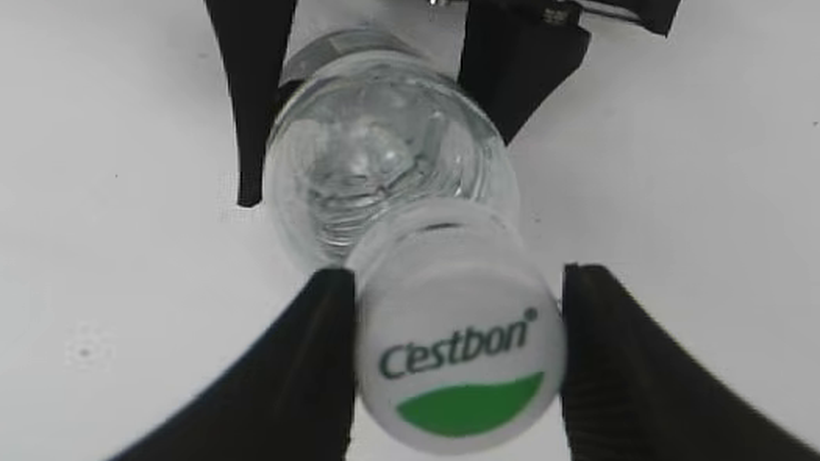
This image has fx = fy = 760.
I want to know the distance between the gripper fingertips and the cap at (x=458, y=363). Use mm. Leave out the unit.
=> 16
